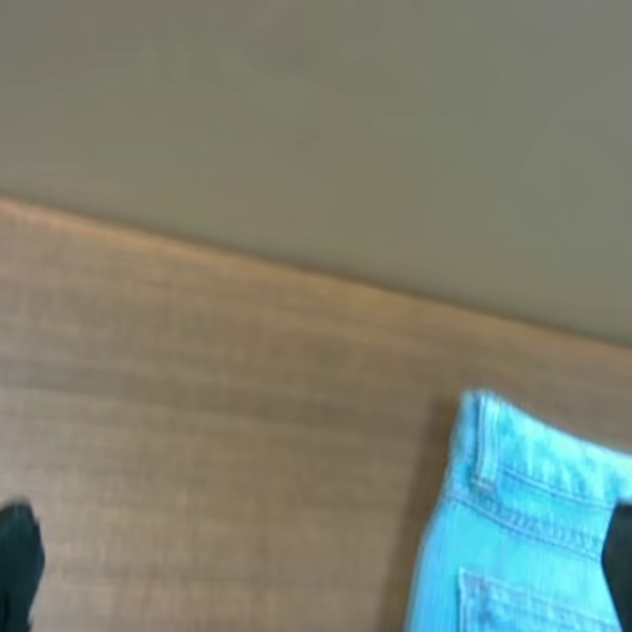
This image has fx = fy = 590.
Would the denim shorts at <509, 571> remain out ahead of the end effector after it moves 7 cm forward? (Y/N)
Y.
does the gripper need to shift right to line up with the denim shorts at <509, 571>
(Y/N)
Y.
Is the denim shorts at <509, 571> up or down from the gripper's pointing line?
Down.
